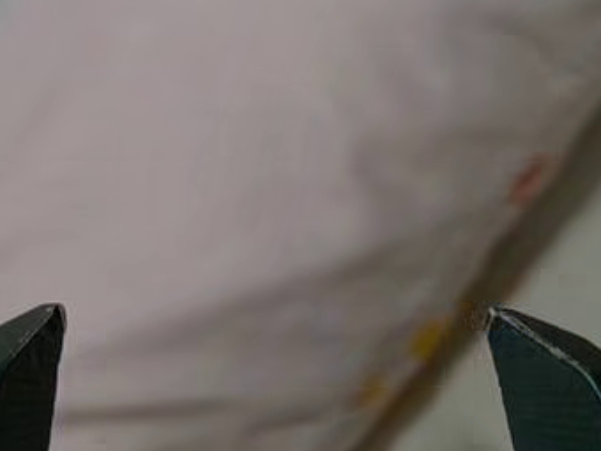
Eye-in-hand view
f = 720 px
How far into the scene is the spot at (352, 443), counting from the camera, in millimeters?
Approximately 261mm.
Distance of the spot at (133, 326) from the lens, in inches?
Somewhere near 8.5in.
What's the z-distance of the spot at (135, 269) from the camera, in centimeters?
Somewhere near 22.0cm.
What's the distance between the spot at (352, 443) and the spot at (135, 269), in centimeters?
Best guess: 10.3cm.
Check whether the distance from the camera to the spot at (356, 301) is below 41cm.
yes
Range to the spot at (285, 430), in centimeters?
That's 23.2cm.
